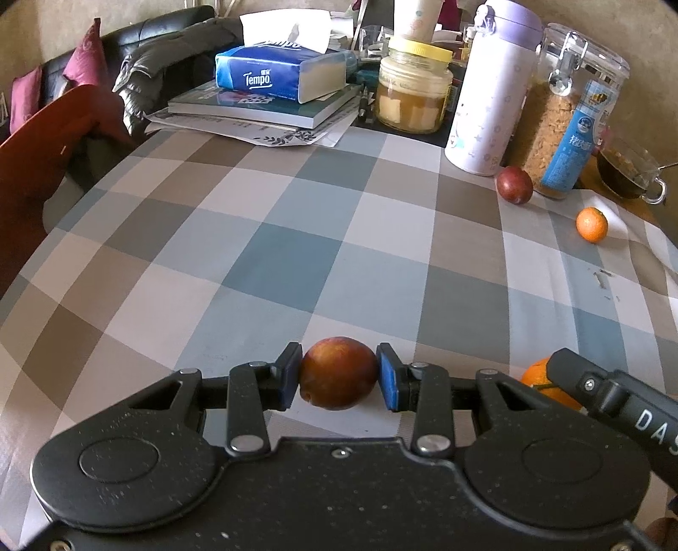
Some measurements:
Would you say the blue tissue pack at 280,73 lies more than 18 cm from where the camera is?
yes

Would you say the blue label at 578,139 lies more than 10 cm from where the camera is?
yes

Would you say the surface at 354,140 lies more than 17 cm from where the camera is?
yes

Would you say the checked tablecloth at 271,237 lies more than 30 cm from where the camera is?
no

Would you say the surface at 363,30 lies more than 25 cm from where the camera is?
yes

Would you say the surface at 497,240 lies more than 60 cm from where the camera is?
no

